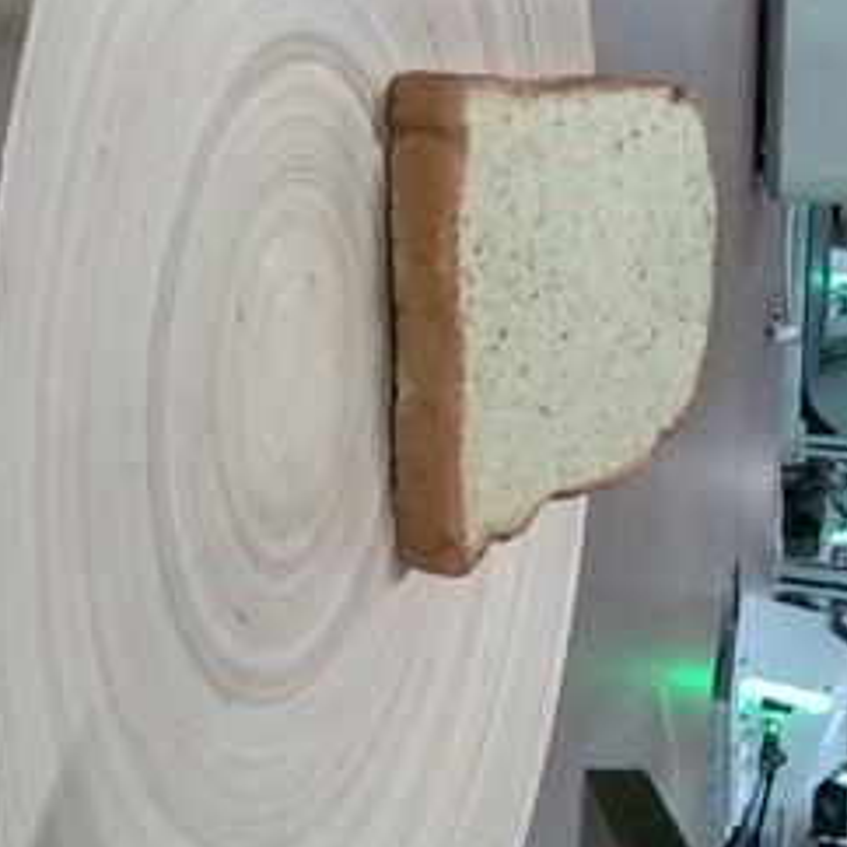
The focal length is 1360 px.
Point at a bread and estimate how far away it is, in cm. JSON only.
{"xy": [554, 302], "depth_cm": 33.4}
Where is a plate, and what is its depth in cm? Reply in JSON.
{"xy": [229, 124], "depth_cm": 23.5}
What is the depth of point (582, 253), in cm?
34.2
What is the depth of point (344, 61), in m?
0.280
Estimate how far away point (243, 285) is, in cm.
24.7
